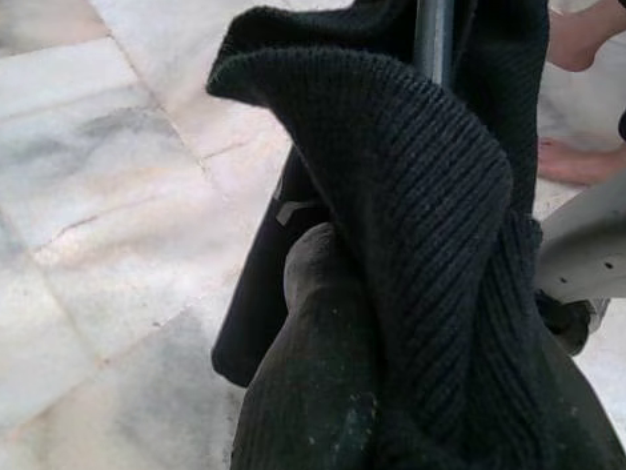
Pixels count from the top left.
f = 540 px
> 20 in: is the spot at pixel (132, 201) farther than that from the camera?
Yes.
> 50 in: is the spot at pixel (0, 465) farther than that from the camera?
No.
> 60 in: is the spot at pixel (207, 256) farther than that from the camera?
No.
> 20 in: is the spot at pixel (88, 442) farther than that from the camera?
Yes.
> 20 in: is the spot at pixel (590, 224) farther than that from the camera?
No.
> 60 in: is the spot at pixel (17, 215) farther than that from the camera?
No.
